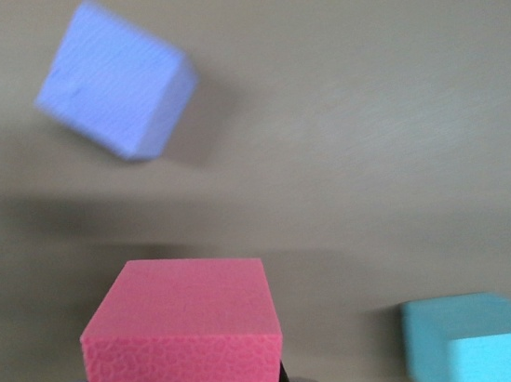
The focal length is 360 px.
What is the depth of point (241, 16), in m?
0.237
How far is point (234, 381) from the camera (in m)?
0.111
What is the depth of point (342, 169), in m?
0.247
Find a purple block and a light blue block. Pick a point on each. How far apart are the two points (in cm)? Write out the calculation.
Purple block: pixel (115, 78), depth: about 18.1 cm
Light blue block: pixel (467, 357), depth: about 21.1 cm
Gap in the image plane: about 25.1 cm
Depth gap = 21.1 - 18.1 = 3.0 cm
Total distance = sqrt(gap in the image plane^2 + depth gap^2) = sqrt(25.1^2 + 3.0^2) = 25.3 cm
